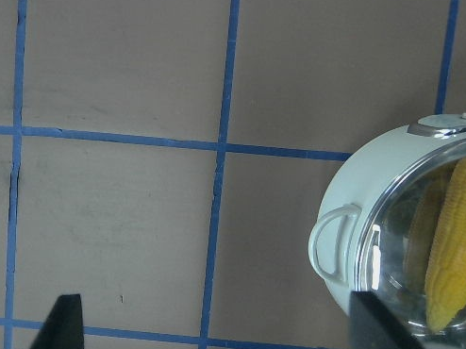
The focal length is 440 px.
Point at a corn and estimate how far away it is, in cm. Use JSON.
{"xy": [451, 278], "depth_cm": 42.2}
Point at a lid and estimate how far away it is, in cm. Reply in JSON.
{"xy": [398, 257], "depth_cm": 47.7}
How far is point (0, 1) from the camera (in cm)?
49.9
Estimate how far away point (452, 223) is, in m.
0.421
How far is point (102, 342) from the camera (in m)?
0.536
